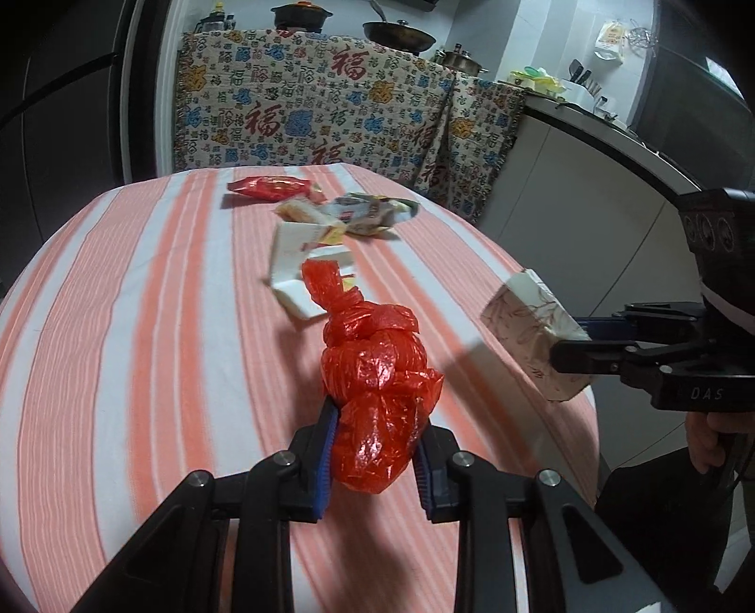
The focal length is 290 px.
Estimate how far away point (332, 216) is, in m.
0.298
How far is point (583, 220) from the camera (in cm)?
60.1
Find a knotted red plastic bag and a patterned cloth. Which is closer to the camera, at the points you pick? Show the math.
Knotted red plastic bag: pixel (378, 377), depth ~ 10.5 cm
Patterned cloth: pixel (258, 96), depth ~ 63.6 cm
Compare the depths: 10.5 < 63.6
Closer: knotted red plastic bag
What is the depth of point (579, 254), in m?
0.640
